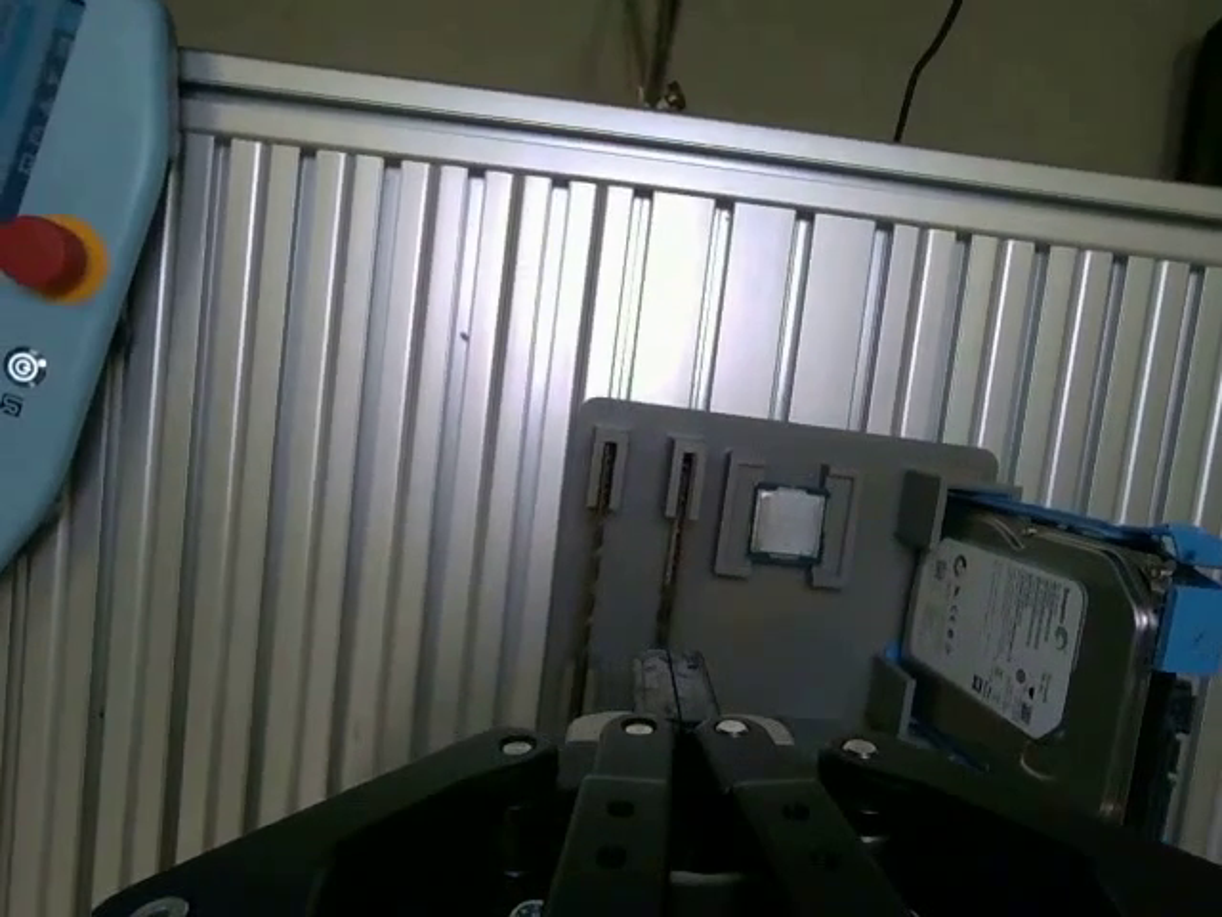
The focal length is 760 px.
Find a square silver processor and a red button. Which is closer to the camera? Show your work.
Square silver processor: pixel (787, 520), depth ≈ 35.2 cm
Red button: pixel (44, 256), depth ≈ 30.2 cm
Compare the depths: 30.2 < 35.2
Closer: red button
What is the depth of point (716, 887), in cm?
8.3
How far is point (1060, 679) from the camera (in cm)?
25.4
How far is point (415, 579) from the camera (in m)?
0.369
